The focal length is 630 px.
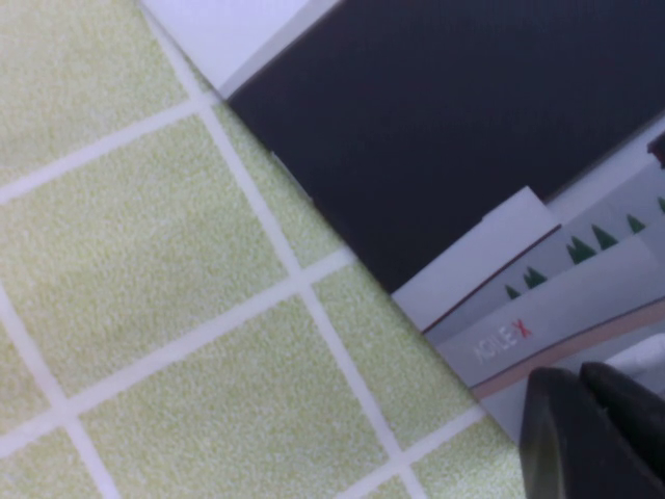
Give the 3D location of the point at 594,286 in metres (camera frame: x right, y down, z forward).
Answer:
(0.064, 0.007, 0.151)

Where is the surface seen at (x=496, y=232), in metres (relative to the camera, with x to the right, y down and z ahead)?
(0.041, -0.006, 0.155)

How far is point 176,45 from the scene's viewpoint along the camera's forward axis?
139 mm

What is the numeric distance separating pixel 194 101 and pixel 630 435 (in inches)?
4.13

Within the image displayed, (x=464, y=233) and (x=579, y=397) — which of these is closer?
(x=579, y=397)

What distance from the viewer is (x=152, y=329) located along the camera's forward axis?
130 millimetres

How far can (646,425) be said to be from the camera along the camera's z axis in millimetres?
90

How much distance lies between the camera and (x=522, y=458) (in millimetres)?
115

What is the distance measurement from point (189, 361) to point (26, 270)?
0.037 meters

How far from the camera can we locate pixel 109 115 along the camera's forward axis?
0.134m

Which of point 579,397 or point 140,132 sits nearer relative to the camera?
point 579,397

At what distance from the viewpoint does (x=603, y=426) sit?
0.089 meters

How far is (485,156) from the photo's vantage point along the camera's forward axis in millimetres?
158

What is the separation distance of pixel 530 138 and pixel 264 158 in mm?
68

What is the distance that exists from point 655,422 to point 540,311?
61mm

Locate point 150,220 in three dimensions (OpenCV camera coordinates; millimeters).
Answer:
(-38, -8, 132)

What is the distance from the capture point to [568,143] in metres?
0.158

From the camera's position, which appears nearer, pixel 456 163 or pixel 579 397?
pixel 579 397

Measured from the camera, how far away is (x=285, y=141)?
13.9 cm

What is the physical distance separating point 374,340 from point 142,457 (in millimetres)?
53
